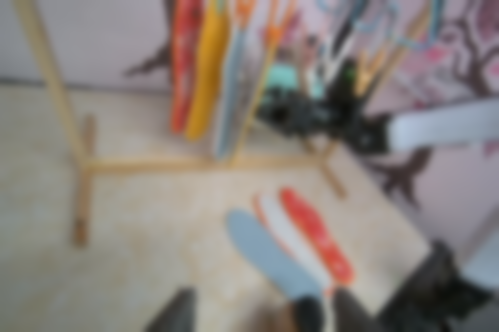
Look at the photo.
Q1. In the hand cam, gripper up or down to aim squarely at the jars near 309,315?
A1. down

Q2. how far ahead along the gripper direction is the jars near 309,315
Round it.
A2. 11 centimetres

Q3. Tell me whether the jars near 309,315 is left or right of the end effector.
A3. right

